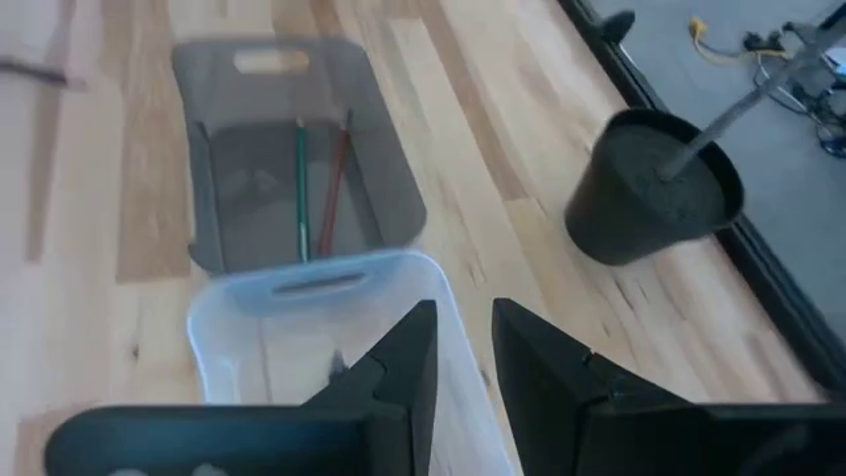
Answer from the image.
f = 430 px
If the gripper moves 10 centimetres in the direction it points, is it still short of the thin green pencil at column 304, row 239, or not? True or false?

True

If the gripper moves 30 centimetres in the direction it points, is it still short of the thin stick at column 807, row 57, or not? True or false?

False

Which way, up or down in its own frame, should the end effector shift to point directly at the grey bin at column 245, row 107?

Up

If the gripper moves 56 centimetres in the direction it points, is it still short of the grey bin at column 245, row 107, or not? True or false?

False

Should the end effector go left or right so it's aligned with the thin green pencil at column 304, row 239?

Left

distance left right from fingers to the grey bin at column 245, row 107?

Left by 16.5 centimetres

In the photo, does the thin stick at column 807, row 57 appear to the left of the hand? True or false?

False

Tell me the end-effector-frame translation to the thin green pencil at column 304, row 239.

Left by 10.3 centimetres / down by 6.1 centimetres / forward by 21.5 centimetres

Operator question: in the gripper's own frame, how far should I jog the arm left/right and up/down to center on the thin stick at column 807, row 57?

Right by 21.5 centimetres / up by 6.8 centimetres

